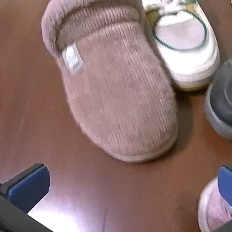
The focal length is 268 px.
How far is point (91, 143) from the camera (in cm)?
33.2
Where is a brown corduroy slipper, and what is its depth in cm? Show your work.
Pixel: (110, 72)
Opposite edges: (63, 85), (156, 50)
Size in pixels = sqrt((156 - 63)^2 + (85 - 50)^2) = 99 px
Actual size ≈ 11.5 cm
Distance from the camera = focal length * actual size / size in pixels = 268 * 11.5 / 99 = 31.1 cm
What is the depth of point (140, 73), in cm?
29.1
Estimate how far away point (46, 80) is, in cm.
39.2
